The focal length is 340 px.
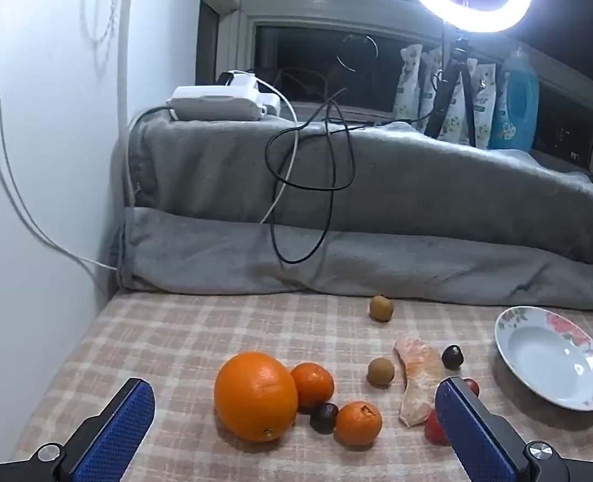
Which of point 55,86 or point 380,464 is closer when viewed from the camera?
point 380,464

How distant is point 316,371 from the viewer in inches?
10.34

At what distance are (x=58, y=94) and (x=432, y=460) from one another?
48.1 centimetres

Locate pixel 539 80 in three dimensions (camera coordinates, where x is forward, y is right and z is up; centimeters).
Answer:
(96.8, 96.1, 68.4)

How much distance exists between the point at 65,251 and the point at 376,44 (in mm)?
1151

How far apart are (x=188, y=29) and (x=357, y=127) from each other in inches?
16.70

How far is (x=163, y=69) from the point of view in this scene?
1.587 feet

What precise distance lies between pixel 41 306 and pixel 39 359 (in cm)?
5.2

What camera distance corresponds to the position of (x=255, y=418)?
20.2 cm

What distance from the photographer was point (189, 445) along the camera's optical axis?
210 millimetres

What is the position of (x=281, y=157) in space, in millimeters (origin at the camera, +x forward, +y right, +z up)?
(409, -19, 105)

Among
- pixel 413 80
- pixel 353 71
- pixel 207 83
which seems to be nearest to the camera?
pixel 413 80

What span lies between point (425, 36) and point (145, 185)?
107.0 centimetres

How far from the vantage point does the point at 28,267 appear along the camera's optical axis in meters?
0.238

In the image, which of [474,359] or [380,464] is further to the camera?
[474,359]

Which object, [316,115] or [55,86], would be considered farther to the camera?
[316,115]

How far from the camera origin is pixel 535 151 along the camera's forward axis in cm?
109.8

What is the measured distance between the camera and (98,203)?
367mm

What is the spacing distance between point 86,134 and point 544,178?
0.616 metres

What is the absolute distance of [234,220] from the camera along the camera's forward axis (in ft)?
1.468

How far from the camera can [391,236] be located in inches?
16.91

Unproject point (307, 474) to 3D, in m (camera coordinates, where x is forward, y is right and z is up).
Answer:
(0.196, 0.008, -0.164)

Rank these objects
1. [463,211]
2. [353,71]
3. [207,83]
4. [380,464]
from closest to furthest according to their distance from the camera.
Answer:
[380,464]
[463,211]
[207,83]
[353,71]
